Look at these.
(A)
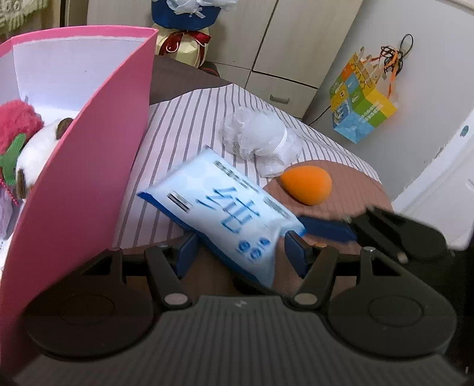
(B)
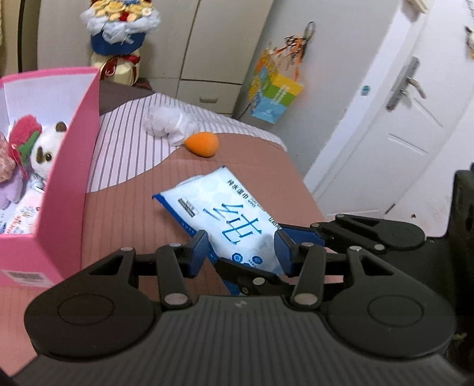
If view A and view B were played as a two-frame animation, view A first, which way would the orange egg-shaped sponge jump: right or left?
Left.
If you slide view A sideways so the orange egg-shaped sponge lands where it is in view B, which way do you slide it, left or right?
Left.
